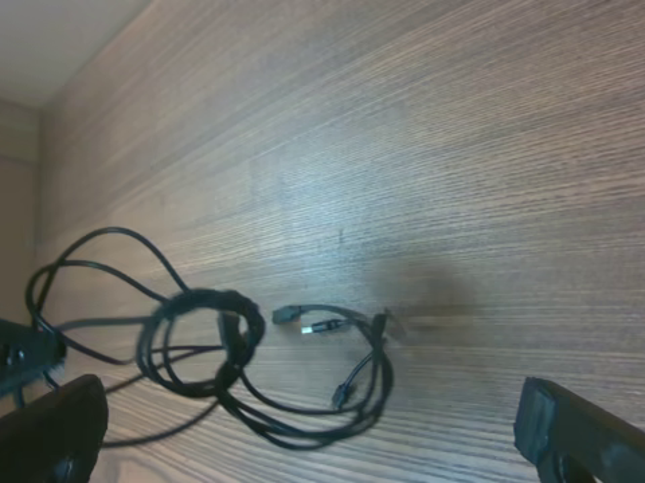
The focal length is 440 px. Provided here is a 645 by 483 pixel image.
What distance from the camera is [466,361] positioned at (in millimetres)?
284

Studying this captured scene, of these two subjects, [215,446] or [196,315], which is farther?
[196,315]

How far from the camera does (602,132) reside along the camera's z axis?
244 mm

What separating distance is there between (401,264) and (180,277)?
28.6cm

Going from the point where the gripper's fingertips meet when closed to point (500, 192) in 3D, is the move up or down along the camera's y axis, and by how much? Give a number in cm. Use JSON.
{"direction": "up", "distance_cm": 6.6}

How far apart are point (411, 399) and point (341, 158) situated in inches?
7.60

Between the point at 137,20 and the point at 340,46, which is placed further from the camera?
the point at 137,20

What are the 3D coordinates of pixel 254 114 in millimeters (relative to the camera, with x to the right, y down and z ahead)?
(-68, -127, 435)

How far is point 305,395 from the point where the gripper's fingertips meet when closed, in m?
0.290

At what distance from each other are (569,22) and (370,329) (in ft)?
0.783

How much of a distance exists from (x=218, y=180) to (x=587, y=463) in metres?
0.433

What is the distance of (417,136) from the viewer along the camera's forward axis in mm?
318

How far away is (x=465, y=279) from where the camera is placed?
0.288m

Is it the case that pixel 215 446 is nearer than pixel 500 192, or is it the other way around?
pixel 500 192

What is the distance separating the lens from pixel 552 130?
0.854ft

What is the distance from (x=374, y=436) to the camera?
32.4 cm

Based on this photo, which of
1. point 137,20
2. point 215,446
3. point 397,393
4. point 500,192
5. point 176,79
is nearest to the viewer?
point 500,192

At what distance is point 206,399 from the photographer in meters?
0.454

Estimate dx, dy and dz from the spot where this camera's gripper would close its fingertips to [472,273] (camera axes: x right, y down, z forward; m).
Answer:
(0.099, -0.014, 0.191)

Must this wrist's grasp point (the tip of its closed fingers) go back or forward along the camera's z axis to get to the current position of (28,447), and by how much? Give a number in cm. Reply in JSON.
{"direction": "back", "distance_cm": 2.6}

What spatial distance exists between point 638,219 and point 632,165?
0.096 ft

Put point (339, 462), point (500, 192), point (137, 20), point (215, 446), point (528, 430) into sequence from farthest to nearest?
point (137, 20) > point (215, 446) > point (339, 462) > point (500, 192) > point (528, 430)

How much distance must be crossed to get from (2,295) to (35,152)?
280 mm

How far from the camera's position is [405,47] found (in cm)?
32.9

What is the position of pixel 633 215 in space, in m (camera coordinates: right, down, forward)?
(0.166, -0.014, 0.232)

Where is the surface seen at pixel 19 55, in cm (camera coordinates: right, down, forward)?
(-49.0, -30.1, 69.2)

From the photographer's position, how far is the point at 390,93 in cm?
33.5
